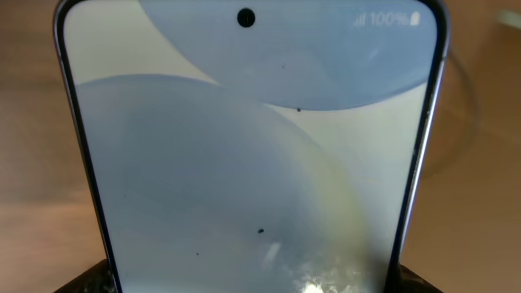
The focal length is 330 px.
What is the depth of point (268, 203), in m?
0.076
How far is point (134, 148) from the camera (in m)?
0.071
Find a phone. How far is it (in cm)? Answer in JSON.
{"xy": [251, 88], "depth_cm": 6.6}
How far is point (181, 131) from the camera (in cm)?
6.9
